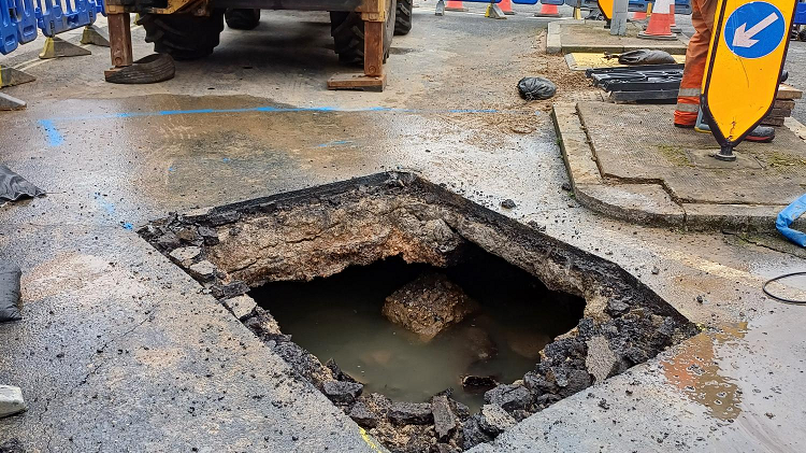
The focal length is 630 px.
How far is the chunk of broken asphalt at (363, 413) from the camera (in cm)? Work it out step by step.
Edge pixels: (351, 405), (376, 426)
Real span ≈ 11.0 cm
Span in pixels = √((376 - 351)² + (426 - 405)²) = 33 px
Depth = focal length × real span / span in pixels = 630 × 11.0 / 33 = 210.0 cm
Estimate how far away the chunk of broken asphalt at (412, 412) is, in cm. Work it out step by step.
Edge pixels: (386, 414), (432, 414)
Real span ≈ 16.9 cm
Span in pixels = 432 - 386 = 46 px
Depth = focal length × real span / span in pixels = 630 × 16.9 / 46 = 231.5 cm
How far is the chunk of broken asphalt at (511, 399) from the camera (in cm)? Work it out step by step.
Edge pixels: (484, 399), (532, 396)
Real span ≈ 17.8 cm
Span in pixels = √((532 - 484)² + (399 - 396)²) = 48 px
Depth = focal length × real span / span in pixels = 630 × 17.8 / 48 = 233.6 cm
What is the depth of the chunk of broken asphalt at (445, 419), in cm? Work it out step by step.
Edge pixels: (437, 395), (444, 438)
Real span ≈ 15.9 cm
Span in pixels = √((444 - 437)² + (438 - 395)²) = 44 px
Depth = focal length × real span / span in pixels = 630 × 15.9 / 44 = 227.7 cm
